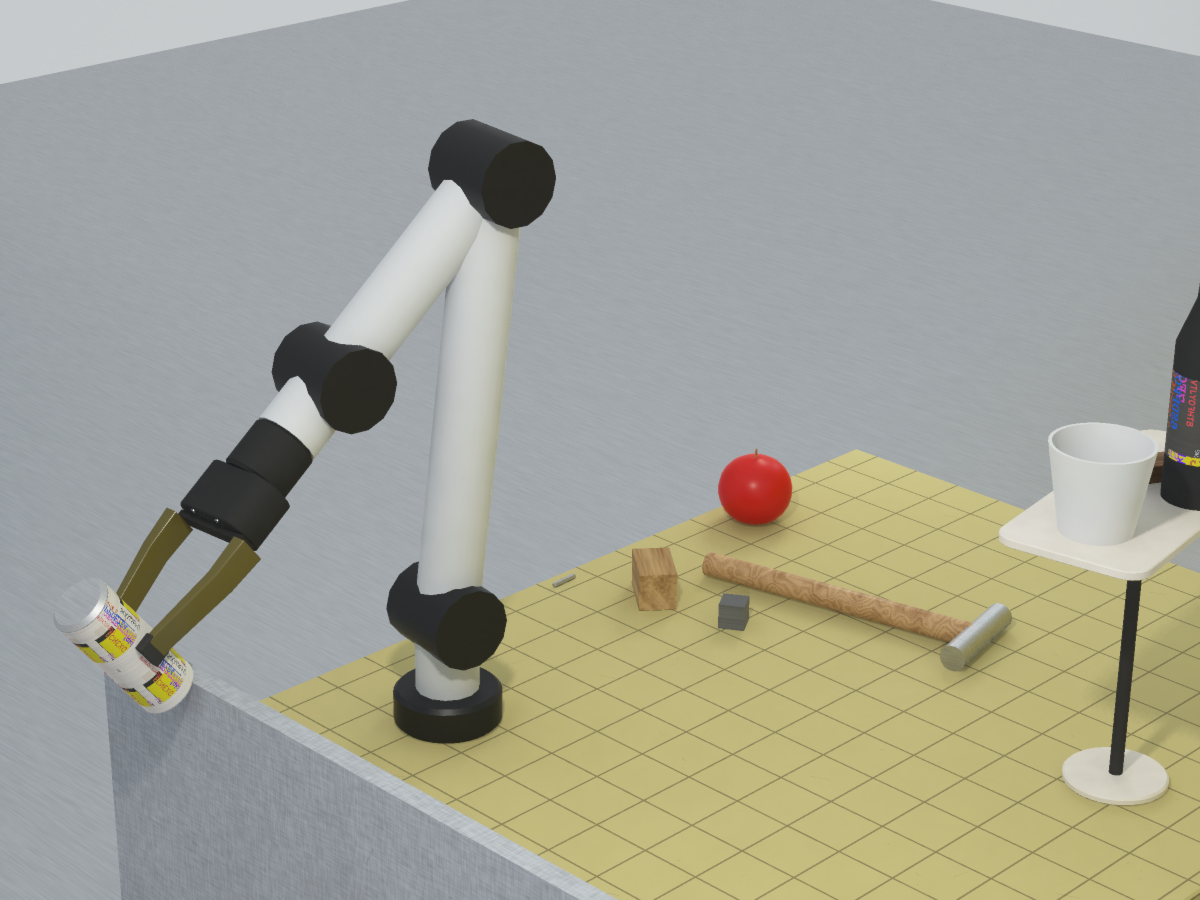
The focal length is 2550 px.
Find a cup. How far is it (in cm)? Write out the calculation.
Pixel: (1100, 480)
Edges: (1053, 484), (1147, 484)
Size in the image = 1147 - 1053 = 94 px
Actual size ≈ 7.4 cm
Depth = focal length * actual size / size in the image = 2550 * 7.4 / 94 = 200.7 cm
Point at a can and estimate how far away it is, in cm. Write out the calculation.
Pixel: (116, 645)
Edges: (65, 591), (181, 701)
Size in the image = sqrt((181 - 65)^2 + (701 - 591)^2) = 160 px
Actual size ≈ 13.9 cm
Depth = focal length * actual size / size in the image = 2550 * 13.9 / 160 = 221.5 cm
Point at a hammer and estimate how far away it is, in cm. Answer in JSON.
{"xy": [869, 607], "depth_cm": 253.9}
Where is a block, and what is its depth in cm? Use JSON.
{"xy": [733, 612], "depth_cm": 252.6}
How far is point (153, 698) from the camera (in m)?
2.13
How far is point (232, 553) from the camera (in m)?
2.11
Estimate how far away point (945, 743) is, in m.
2.33
